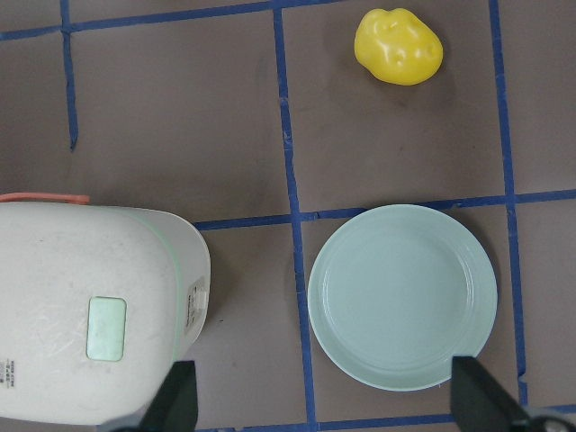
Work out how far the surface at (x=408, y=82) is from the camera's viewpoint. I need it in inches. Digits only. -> 17.3
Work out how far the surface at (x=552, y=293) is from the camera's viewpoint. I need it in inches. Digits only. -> 18.4
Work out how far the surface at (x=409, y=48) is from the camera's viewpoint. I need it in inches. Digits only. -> 16.5
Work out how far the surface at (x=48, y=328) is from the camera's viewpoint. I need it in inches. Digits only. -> 11.6
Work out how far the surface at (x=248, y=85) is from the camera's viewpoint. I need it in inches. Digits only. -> 18.7
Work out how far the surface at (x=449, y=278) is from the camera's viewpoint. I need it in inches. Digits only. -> 18.2
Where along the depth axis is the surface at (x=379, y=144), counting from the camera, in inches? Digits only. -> 18.5
